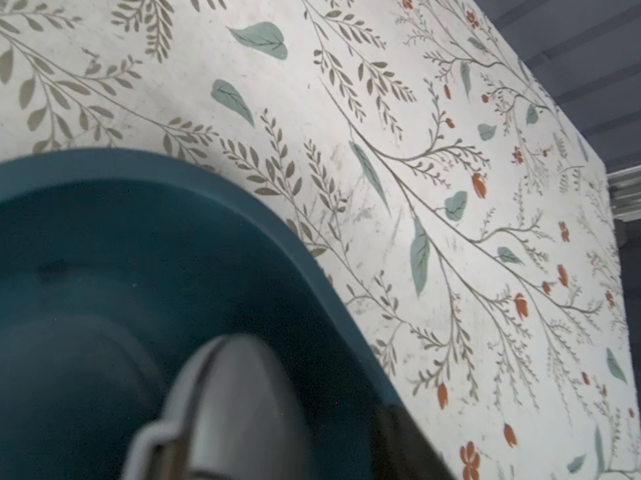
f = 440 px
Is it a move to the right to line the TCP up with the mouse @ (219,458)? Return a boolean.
False

